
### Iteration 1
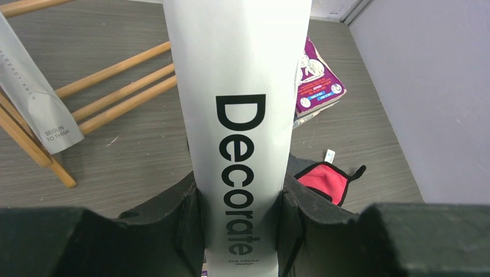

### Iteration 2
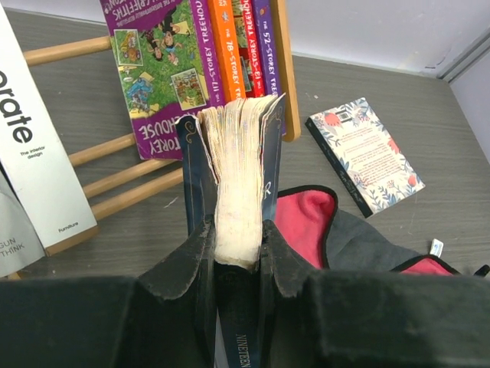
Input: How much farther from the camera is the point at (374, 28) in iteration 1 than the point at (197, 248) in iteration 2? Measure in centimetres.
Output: 61.3 cm
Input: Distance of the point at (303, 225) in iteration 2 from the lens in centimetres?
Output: 48.9 cm
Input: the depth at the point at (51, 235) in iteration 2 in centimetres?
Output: 25.2 cm
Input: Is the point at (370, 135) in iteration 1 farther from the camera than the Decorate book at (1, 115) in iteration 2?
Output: yes
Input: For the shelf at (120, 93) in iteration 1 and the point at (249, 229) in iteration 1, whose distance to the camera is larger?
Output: the shelf at (120, 93) in iteration 1
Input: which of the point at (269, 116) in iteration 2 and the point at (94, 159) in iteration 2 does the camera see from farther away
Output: the point at (94, 159) in iteration 2
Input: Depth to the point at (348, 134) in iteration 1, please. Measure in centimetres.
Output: 60.8 cm
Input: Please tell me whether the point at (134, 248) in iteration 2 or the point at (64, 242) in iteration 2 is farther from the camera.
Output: the point at (134, 248) in iteration 2
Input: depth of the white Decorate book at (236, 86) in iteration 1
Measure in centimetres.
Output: 7.0 cm
